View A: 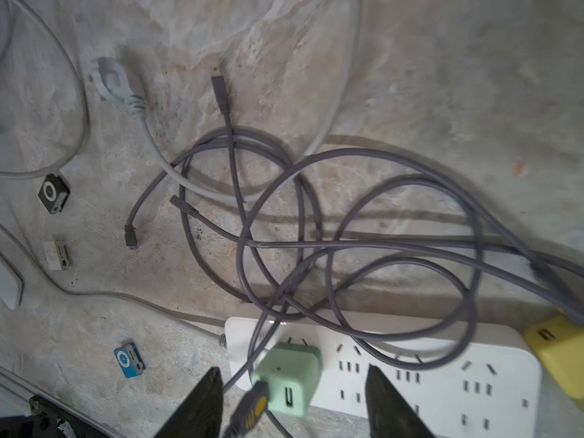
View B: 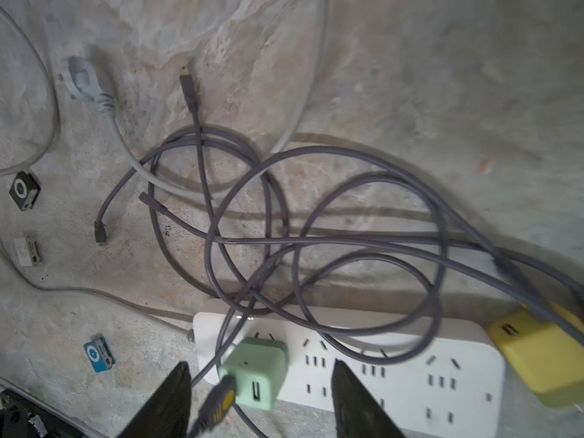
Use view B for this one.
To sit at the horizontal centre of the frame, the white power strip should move left.
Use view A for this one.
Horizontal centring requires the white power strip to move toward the left.
